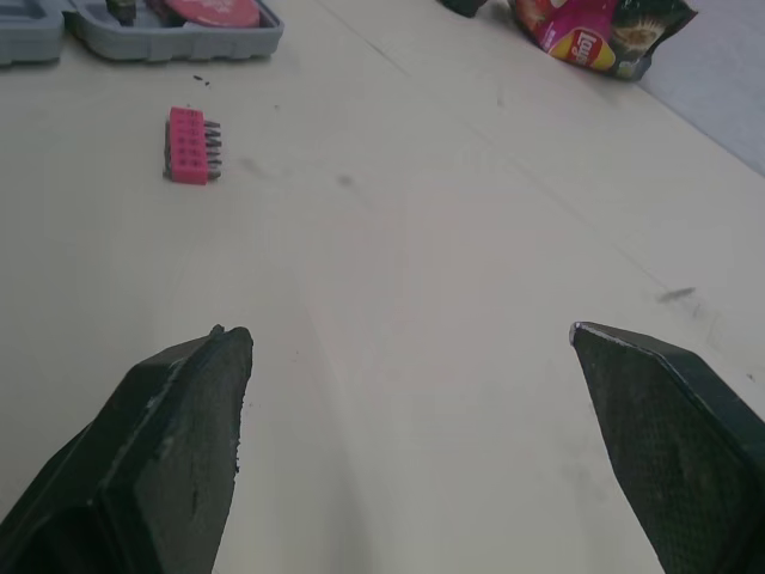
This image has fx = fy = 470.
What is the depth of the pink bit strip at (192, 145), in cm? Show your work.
Physical span ≈ 2.4 cm
Endpoints: (164, 145), (221, 145)
Apparent span = 221 - 164 = 57 px
Distance = focal length × physical span / apparent span = 470 × 2.4 / 57 = 19.8 cm
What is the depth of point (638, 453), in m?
0.077
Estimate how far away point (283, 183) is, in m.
0.219
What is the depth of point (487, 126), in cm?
34.2
